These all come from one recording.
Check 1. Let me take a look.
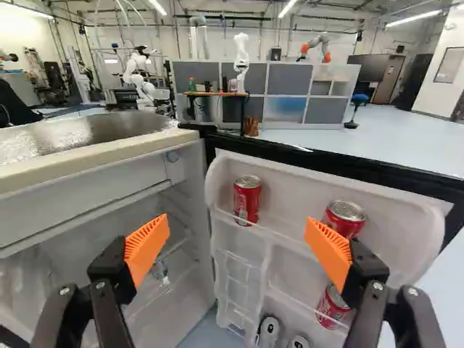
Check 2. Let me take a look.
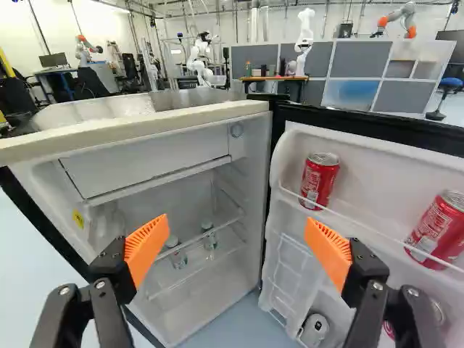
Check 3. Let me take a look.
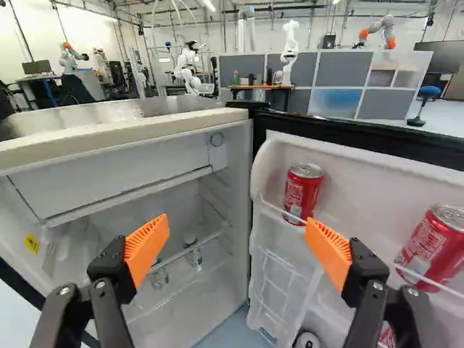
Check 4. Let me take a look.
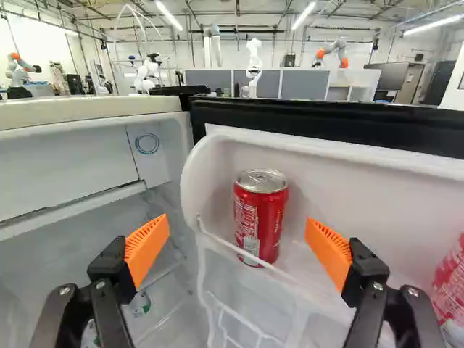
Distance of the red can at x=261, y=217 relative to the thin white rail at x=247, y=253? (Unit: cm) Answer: roughly 4.9 cm
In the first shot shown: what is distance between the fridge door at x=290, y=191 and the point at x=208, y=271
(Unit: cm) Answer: My estimate is 51.3 cm.
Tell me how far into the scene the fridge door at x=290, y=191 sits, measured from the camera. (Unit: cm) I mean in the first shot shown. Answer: Close to 34.8 cm.
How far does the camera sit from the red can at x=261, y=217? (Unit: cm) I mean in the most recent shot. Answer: 16.5 cm.
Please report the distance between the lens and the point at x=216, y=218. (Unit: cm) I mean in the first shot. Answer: Roughly 41.7 cm.
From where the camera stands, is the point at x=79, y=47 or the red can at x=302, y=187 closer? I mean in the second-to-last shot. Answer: The closer one is the red can at x=302, y=187.
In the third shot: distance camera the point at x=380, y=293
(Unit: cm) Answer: Maybe 9.9 cm.
